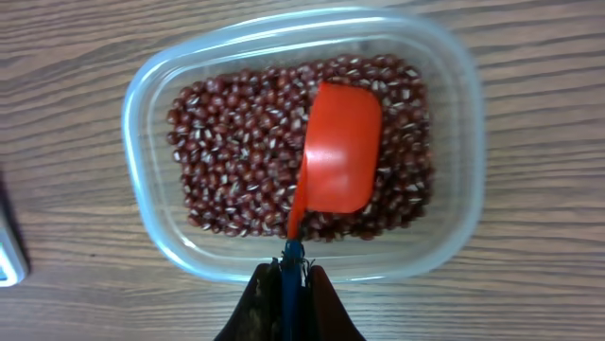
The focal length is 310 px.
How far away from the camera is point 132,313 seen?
0.859 ft

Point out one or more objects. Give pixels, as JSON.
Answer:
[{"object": "red scoop", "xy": [342, 147]}, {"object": "clear tub", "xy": [454, 113]}]

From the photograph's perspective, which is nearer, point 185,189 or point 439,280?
point 185,189

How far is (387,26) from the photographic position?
0.591ft

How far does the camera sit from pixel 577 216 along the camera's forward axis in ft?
0.616

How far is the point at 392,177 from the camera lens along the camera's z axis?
15.9 centimetres

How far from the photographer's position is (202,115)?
157mm

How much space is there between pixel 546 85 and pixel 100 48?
287 millimetres

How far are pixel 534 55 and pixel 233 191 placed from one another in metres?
0.186

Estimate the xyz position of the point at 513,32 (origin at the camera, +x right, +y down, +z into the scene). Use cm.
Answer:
(12.1, -7.7, 17.2)

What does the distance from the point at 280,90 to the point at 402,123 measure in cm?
6.4

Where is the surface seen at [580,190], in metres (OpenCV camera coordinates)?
(0.170, 0.013, 0.184)

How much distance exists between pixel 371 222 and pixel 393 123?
53 mm

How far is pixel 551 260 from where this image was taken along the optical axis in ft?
0.643

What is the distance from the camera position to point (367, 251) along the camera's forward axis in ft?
0.706

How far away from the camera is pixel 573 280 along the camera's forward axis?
19.7 cm

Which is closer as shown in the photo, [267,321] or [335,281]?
[267,321]

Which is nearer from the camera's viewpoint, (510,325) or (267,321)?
(267,321)
